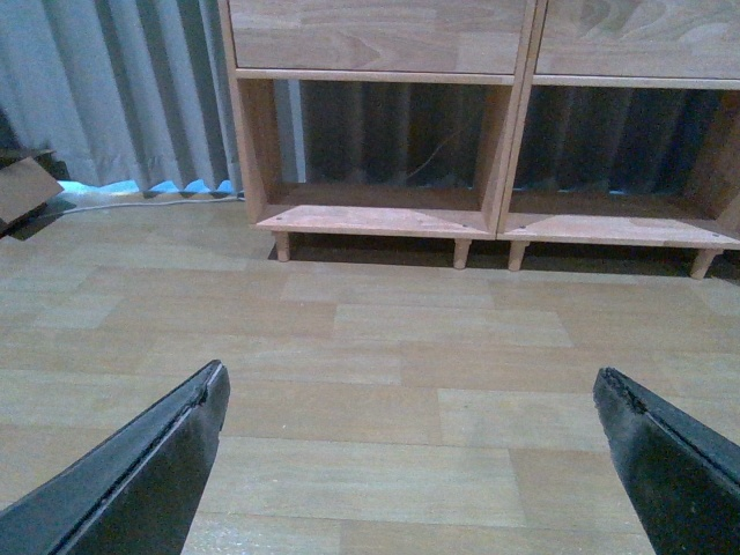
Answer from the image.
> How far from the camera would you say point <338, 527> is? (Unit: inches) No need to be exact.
24in.
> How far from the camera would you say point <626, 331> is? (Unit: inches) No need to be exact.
38in.
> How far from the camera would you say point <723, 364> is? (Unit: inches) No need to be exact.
35in.
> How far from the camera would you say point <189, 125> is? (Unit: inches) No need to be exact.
54in.
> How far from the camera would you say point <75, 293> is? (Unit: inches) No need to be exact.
41in.
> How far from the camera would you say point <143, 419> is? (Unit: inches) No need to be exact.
3in.
